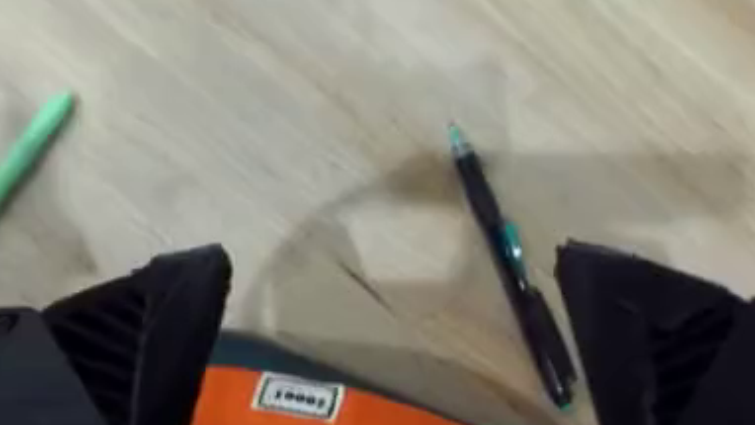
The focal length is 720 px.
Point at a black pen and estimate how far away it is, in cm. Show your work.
Location: (540, 331)
Opposite edges: (451, 125), (570, 403)
Size in the image = sqrt((570 - 451)**2 + (403 - 125)**2) = 302 px
Actual size ~ 14.5 cm
Distance = focal length * actual size / size in the image = 720 * 14.5 / 302 = 34.6 cm
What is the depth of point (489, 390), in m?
0.353
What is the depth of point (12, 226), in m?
0.360
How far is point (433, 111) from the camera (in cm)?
35.2
